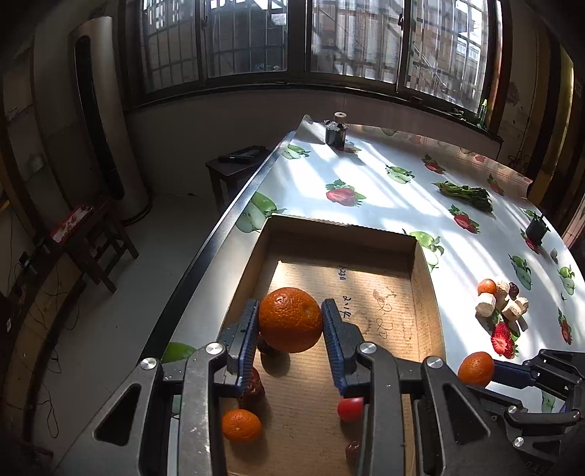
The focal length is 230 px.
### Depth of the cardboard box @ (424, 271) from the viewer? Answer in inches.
I'd estimate 9.3 in.

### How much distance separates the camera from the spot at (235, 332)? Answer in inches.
Close to 3.6 in.

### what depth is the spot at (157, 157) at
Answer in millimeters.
1484 mm.

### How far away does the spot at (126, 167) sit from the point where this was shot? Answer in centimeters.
The camera is 128.7 cm from the spot at (126, 167).

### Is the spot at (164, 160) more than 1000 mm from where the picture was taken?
Yes

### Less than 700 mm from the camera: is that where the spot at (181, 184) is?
No

